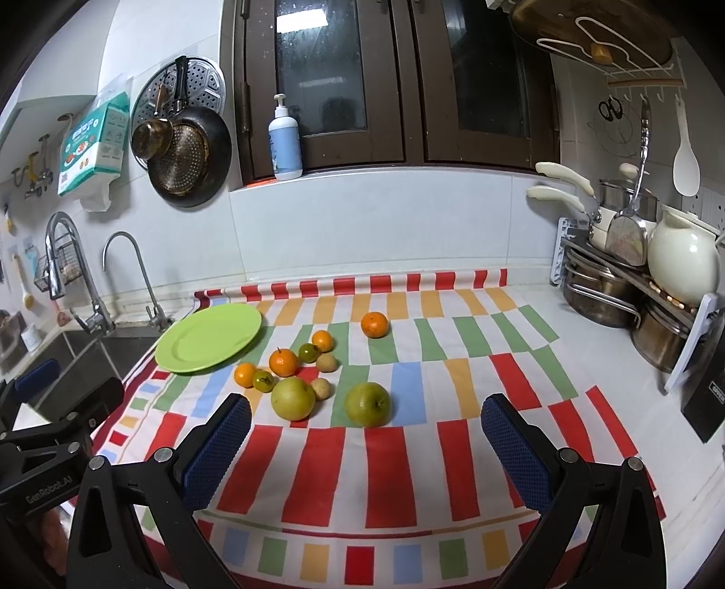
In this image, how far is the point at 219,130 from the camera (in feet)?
1.323

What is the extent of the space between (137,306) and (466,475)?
0.866 metres

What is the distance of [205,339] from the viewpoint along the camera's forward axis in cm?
45.9

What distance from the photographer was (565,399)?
276 millimetres

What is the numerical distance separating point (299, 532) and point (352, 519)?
0.049 meters

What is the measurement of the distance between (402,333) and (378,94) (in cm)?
49.2

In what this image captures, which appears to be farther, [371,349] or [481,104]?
[481,104]

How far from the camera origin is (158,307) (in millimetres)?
523

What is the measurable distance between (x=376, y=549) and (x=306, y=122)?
27.58 inches

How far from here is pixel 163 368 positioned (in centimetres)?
38.9

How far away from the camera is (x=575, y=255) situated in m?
0.431

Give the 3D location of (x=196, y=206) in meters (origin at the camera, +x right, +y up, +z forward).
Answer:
(-0.376, 0.232, 0.504)

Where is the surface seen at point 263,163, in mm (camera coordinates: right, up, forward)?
(-228, 330, 529)

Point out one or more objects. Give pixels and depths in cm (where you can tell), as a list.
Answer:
- green plate [210, 336]: 46.7 cm
- striped cloth [394, 471]: 23.7 cm
- rack [644, 290]

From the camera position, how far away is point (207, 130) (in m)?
0.387

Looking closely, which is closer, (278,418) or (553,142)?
(278,418)

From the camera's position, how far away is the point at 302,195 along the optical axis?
505mm

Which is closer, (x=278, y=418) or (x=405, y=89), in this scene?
(x=278, y=418)
